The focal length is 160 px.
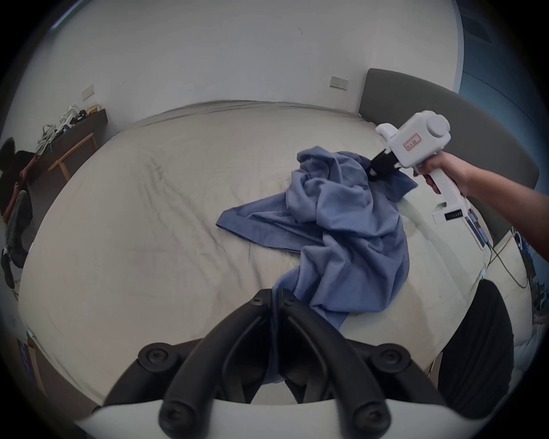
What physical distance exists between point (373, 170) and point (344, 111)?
121.0 cm

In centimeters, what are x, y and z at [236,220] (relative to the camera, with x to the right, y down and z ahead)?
(-5.5, 0.1, 22.8)

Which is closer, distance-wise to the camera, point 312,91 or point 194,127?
point 194,127

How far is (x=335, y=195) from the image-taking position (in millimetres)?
198

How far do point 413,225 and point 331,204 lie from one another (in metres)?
0.246

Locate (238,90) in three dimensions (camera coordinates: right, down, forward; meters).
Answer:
(-0.276, -0.972, 0.947)

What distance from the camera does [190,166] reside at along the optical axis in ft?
1.112

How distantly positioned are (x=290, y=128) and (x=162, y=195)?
1.706 ft

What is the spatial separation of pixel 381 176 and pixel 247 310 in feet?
1.261

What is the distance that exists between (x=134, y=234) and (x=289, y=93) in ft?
4.495

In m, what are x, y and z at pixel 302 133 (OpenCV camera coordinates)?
(0.103, -0.316, 0.536)

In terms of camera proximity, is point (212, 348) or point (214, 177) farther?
point (214, 177)

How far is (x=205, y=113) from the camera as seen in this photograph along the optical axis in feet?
2.419

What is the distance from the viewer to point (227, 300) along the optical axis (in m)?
0.165

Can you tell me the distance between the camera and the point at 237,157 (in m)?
0.374

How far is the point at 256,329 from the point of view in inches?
2.78

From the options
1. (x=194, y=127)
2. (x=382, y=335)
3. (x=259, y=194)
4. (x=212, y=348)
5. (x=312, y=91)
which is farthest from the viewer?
(x=312, y=91)

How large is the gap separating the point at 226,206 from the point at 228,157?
17.5cm

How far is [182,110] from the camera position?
0.841 meters

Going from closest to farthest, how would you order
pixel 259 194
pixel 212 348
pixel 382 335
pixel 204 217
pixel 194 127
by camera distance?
pixel 212 348
pixel 382 335
pixel 204 217
pixel 259 194
pixel 194 127

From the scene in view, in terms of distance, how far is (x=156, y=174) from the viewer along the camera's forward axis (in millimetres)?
316

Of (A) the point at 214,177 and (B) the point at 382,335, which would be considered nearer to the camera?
(B) the point at 382,335

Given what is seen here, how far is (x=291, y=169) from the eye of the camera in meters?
0.355
